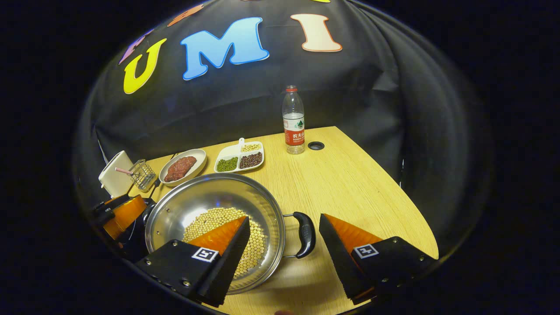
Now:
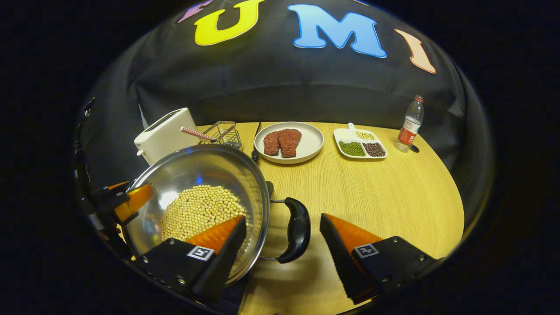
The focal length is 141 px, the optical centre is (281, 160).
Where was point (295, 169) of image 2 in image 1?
hidden
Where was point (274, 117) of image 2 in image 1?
[184, 147]
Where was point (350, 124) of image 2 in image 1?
[240, 139]
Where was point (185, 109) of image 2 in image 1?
[123, 152]
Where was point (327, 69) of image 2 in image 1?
[210, 94]
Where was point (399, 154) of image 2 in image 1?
[286, 158]
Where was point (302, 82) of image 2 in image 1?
[193, 113]
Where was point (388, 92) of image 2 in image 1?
[277, 94]
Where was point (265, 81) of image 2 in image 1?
[169, 118]
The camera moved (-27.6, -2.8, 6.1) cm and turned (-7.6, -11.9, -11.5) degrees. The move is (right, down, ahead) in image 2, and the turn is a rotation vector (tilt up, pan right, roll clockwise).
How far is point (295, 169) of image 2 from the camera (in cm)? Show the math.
Match in image 1: hidden, so can't triangulate
Estimated depth ≈ 34.4 cm
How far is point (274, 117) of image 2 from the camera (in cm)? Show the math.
Match in image 1: (184, 147)
Lens distortion: too large to triangulate
Estimated depth ≈ 54.5 cm
